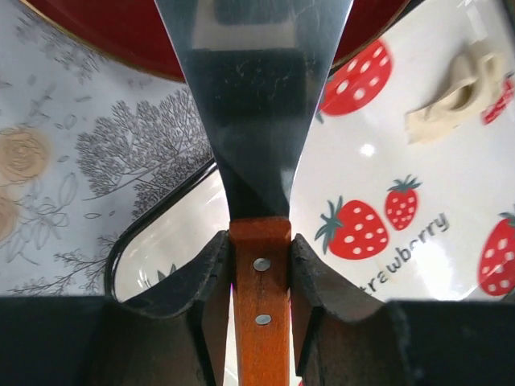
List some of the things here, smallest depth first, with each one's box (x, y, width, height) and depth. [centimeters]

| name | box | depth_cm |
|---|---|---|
| red bowl | [21, 0, 389, 81] | 19.7 |
| beige dough piece | [406, 41, 99, 102] | 25.4 |

